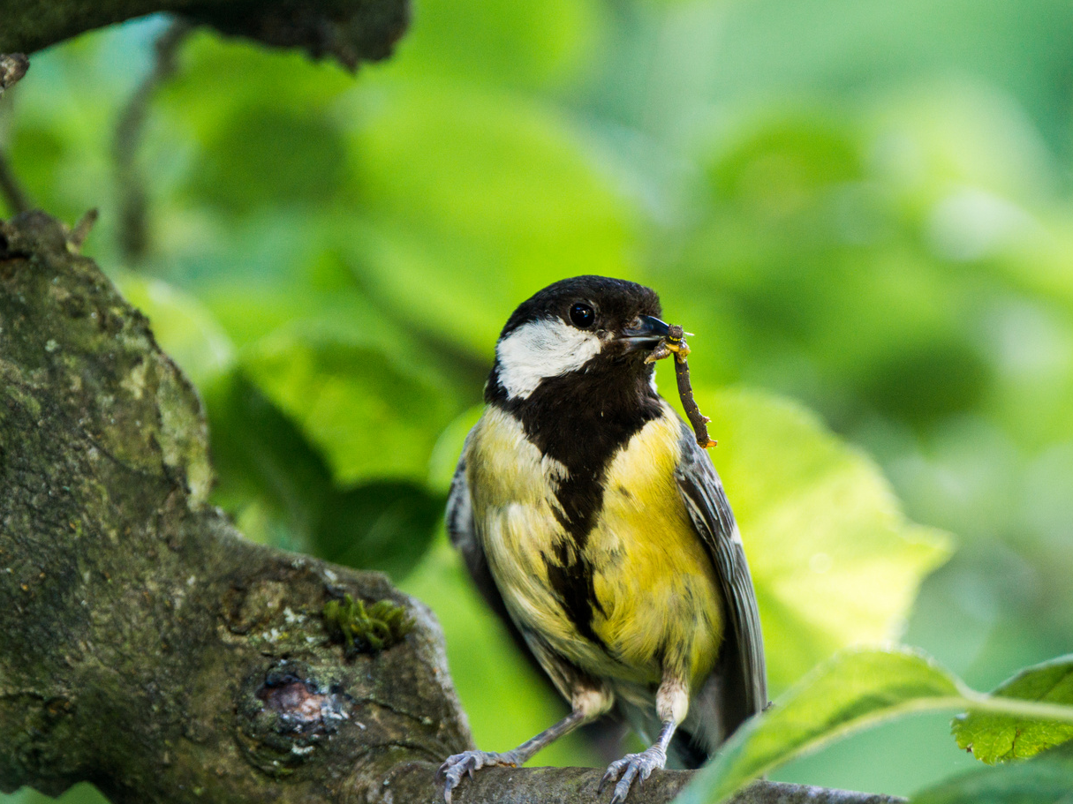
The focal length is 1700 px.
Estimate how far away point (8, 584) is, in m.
0.301
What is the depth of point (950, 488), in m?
0.559
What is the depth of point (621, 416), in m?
0.377
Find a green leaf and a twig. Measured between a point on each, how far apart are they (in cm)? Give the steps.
Green leaf: pixel (815, 529), depth: about 36.1 cm
Twig: pixel (132, 143), depth: about 45.6 cm
Gap in the image plane: about 19.6 cm
Depth gap = 45.6 - 36.1 = 9.5 cm
Total distance = sqrt(gap in the image plane^2 + depth gap^2) = sqrt(19.6^2 + 9.5^2) = 21.8 cm
